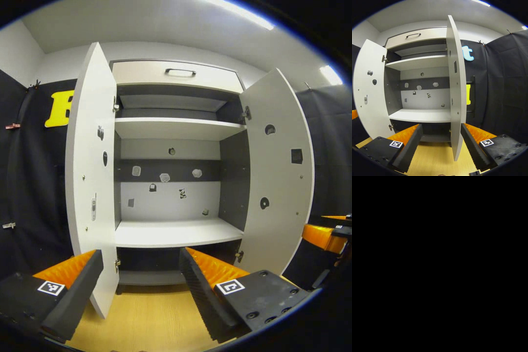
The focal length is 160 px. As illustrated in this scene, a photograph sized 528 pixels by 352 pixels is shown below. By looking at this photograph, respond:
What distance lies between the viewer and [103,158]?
34.3cm

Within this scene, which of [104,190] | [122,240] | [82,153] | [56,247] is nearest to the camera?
[82,153]

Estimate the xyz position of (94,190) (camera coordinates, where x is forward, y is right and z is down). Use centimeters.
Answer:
(28.3, -16.3, 3.2)

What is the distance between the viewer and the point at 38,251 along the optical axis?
62.0cm

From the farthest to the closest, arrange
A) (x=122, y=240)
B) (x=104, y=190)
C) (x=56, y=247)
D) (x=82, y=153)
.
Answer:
1. (x=56, y=247)
2. (x=122, y=240)
3. (x=104, y=190)
4. (x=82, y=153)

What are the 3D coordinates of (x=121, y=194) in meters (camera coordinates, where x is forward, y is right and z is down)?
(0.729, -0.266, 0.104)

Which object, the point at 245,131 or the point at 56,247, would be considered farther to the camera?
the point at 56,247

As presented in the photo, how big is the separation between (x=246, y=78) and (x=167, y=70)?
14.05 inches

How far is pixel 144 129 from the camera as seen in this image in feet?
1.89

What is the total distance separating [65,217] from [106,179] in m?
0.64

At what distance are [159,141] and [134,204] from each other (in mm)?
381

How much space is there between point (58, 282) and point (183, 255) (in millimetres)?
115

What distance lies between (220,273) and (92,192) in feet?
0.88

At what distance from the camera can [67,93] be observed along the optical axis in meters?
0.70

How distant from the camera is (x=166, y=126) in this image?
553mm

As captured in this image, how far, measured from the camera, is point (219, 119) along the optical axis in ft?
2.51

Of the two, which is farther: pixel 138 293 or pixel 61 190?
pixel 61 190

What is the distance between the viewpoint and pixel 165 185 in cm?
77.2

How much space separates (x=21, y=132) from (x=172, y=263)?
1.25m

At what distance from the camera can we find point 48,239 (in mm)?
669

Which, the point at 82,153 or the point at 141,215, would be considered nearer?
the point at 82,153

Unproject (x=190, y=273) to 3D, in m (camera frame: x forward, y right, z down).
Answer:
(0.107, 0.018, 0.091)

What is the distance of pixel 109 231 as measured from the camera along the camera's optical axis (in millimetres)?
391
